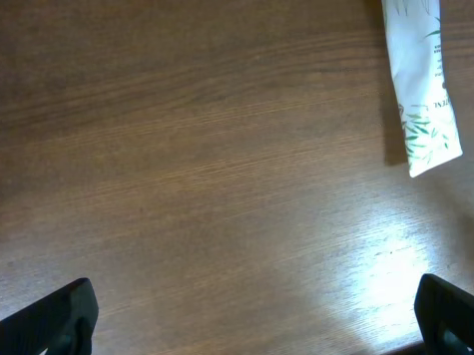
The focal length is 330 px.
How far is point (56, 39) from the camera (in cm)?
26.5
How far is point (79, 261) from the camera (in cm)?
28.6
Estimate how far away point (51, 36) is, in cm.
26.4
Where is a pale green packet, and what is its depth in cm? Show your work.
Location: (411, 15)
Edge pixels: (395, 89), (444, 81)
Apparent size = sqrt((444 - 395)^2 + (89 - 81)^2) = 50 px
Physical size: about 4.8 cm
Depth = focal length * physical size / apparent size = 330 * 4.8 / 50 = 31.7 cm
